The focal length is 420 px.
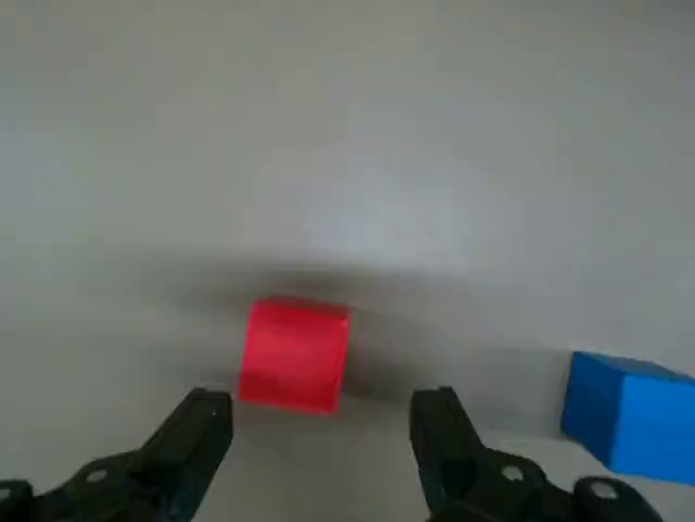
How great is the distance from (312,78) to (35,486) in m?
0.297

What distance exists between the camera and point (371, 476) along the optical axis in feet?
0.827

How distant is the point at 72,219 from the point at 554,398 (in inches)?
12.18

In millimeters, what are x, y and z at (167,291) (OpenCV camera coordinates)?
(-110, 16, 251)

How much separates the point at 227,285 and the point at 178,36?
0.151 metres

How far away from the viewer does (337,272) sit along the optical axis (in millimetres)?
250

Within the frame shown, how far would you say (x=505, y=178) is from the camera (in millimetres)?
249

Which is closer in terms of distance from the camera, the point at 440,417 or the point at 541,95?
the point at 440,417

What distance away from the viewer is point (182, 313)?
0.825 ft

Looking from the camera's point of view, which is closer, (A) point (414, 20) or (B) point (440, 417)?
(B) point (440, 417)

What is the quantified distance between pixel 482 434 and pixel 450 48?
0.758 ft

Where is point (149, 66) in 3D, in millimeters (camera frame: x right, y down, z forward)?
(-120, -119, 249)

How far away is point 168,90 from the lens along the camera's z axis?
0.249 meters

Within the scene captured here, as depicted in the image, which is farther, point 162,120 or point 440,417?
point 162,120

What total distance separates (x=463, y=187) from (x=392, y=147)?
4.8cm

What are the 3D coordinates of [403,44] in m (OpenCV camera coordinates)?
(0.031, -0.131, 0.247)

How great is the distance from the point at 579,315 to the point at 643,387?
2.22 inches

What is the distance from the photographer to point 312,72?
0.248m

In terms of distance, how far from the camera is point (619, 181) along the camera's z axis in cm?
24.8

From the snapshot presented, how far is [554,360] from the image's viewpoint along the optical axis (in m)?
0.250

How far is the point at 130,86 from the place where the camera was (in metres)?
0.249
